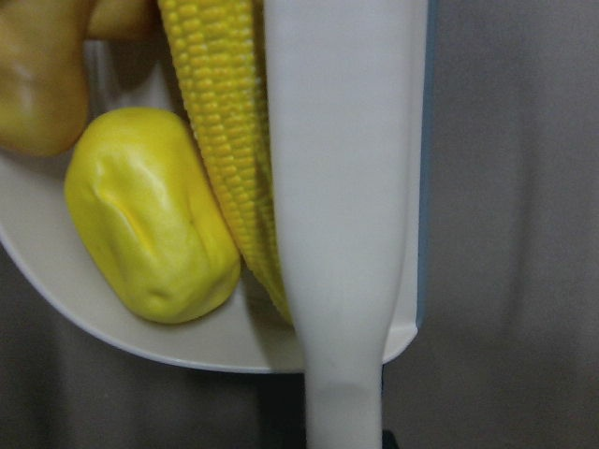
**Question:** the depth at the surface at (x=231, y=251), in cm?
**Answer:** Its depth is about 18.2 cm.

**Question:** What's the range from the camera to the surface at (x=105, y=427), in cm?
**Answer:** Maybe 25.7 cm.

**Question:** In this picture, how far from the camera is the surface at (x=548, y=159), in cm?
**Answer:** Roughly 18.8 cm.

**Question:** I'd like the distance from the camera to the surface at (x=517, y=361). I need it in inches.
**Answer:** The depth is 8.2 in.

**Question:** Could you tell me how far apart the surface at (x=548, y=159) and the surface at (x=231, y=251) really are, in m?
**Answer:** 0.143 m

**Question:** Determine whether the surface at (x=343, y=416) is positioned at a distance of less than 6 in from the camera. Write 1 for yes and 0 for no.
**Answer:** 1

